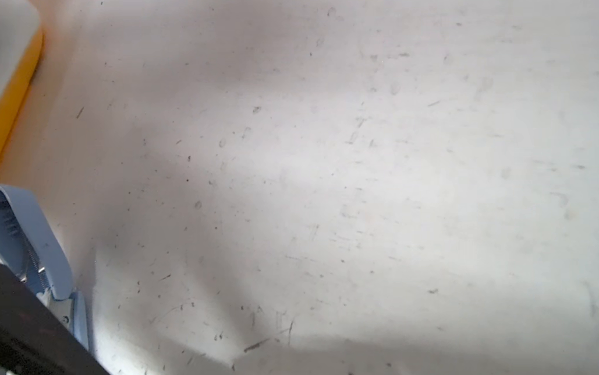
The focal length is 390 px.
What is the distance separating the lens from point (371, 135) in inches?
5.72

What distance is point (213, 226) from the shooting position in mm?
170

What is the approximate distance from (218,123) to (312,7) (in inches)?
2.49

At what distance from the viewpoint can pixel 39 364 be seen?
0.314 feet

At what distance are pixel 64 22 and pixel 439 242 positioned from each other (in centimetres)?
29.7

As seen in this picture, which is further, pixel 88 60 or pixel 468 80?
pixel 88 60

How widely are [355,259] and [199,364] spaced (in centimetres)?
7.6

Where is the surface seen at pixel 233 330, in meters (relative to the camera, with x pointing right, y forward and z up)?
(-0.026, 0.150, -0.053)

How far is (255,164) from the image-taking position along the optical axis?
168 millimetres

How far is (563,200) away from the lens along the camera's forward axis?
4.34 inches

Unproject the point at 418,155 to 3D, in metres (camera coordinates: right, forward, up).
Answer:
(0.041, 0.135, 0.010)

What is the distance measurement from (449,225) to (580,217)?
3.4 centimetres

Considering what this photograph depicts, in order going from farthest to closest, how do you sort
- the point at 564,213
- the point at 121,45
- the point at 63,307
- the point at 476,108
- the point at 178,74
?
the point at 121,45 > the point at 178,74 > the point at 63,307 > the point at 476,108 > the point at 564,213

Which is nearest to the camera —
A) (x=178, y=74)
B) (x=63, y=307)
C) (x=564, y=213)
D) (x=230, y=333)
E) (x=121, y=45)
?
(x=564, y=213)

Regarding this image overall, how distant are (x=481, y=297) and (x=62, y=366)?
116 mm

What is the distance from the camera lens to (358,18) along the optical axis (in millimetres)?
165

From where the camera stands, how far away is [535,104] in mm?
122

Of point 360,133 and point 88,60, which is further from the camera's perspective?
point 88,60

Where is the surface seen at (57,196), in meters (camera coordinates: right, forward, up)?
(-0.142, 0.235, -0.006)

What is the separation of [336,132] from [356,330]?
0.227 feet

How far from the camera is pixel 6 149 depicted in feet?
0.929

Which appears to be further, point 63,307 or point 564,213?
point 63,307

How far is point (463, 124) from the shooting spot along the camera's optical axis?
13.1 centimetres
